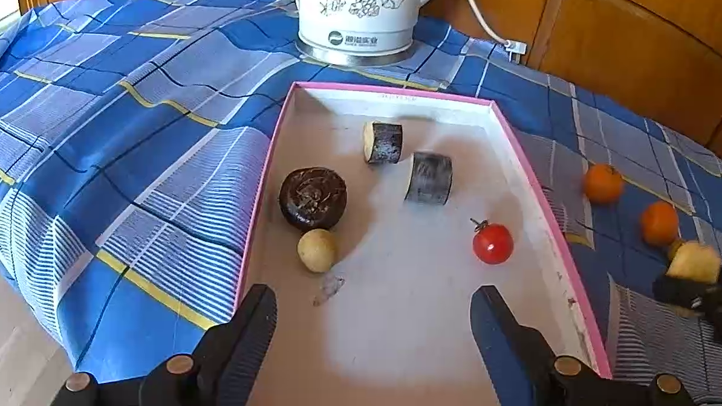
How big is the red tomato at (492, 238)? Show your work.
True size: about 2.6 cm
Edges: (492, 223), (494, 265)
Size in pixels = sqrt((494 - 492)^2 + (265 - 223)^2) = 42 px
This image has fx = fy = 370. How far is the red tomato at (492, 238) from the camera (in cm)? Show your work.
Distance from the camera = focal length * true size / size in pixels = 370 * 2.6 / 42 = 22.9 cm
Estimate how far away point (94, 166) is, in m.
0.228
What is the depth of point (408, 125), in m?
0.334
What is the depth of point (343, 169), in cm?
28.1
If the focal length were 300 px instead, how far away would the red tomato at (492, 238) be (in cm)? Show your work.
Distance from the camera = focal length * true size / size in pixels = 300 * 2.6 / 42 = 18.6 cm
